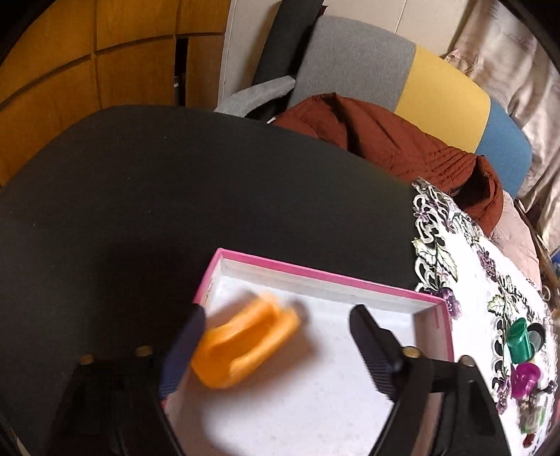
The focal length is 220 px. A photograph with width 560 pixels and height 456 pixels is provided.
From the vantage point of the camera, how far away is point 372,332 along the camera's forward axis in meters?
0.078

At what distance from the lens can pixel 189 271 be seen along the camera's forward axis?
0.502 feet

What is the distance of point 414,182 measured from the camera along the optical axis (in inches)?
12.50

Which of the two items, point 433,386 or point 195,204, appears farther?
point 195,204

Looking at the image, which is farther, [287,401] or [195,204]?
[195,204]

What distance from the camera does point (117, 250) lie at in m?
0.150

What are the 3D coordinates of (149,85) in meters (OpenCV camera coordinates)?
(-0.491, -0.561, 0.594)

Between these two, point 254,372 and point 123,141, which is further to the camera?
point 123,141

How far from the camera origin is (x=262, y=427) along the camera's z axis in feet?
0.297

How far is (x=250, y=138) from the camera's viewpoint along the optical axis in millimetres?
294

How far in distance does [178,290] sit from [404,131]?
686 millimetres

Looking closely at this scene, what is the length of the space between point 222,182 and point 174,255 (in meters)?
0.096

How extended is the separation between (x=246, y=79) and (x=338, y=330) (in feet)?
4.185

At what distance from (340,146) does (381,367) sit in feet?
1.796

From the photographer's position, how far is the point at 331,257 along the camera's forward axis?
18.3cm

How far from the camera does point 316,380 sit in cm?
11.6

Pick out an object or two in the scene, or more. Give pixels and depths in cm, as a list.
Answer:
- pink-rimmed white tray [325, 275]: 14.2 cm

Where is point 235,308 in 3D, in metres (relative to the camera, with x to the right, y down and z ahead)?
(-0.031, 0.055, 0.141)
